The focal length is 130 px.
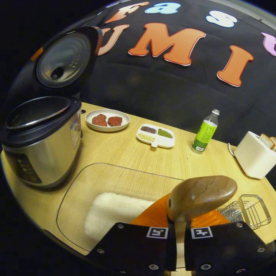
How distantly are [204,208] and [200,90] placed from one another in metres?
0.65

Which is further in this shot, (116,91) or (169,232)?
(116,91)

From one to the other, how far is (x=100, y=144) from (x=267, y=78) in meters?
0.96

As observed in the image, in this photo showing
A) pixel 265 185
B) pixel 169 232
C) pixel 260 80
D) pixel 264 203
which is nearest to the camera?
pixel 169 232

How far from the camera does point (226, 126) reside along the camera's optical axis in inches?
22.79

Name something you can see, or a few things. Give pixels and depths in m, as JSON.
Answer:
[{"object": "green bottle", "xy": [205, 132], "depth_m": 0.398}, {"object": "wooden spoon", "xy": [200, 195], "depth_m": 0.065}, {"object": "wooden table", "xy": [132, 153], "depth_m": 0.385}]

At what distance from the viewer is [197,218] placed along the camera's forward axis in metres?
0.07

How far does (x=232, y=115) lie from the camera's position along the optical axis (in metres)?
0.54

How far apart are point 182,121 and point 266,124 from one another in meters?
0.58

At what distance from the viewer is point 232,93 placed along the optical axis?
0.48 meters

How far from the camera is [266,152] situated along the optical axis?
25.3 centimetres

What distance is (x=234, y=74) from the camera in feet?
1.38

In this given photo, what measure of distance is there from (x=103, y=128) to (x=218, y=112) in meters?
0.44

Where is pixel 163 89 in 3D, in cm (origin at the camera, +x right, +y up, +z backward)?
(12.0, 29.2, -60.2)

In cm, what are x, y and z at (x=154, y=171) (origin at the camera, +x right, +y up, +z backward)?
(4.0, -10.4, -32.4)

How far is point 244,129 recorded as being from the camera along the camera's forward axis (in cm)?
54.1

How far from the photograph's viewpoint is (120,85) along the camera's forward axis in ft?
2.18

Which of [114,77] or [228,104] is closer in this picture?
[228,104]
